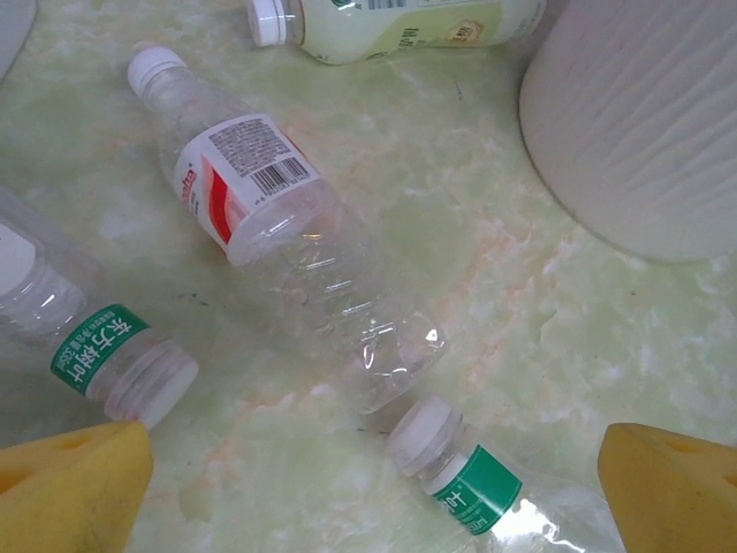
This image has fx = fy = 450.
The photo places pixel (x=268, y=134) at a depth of 231 mm.
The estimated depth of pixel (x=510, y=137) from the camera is 346 mm.
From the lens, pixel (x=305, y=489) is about 232 mm away.
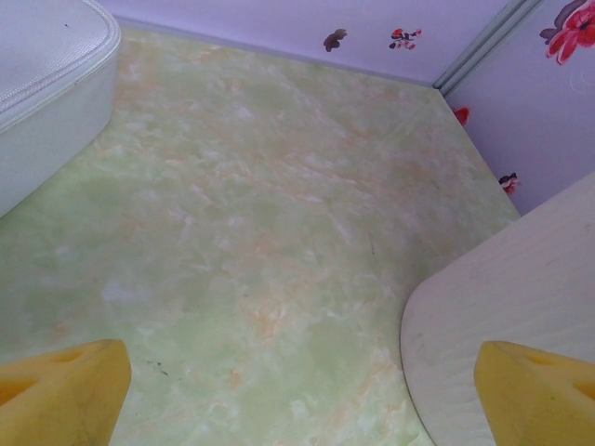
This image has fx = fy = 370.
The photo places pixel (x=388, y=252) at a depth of 416 mm.
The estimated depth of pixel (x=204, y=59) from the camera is 438 mm.
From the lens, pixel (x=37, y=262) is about 247 mm away.
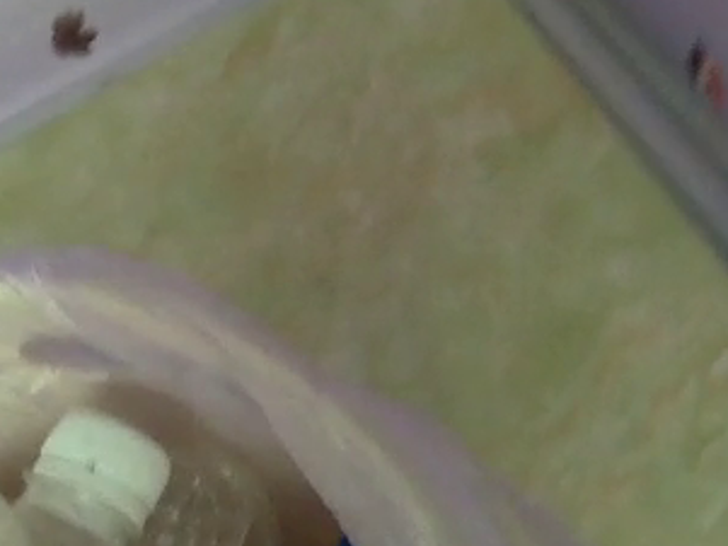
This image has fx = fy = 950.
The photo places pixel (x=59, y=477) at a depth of 239 mm.
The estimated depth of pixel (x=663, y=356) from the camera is 471 mm.
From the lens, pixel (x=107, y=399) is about 258 mm away.
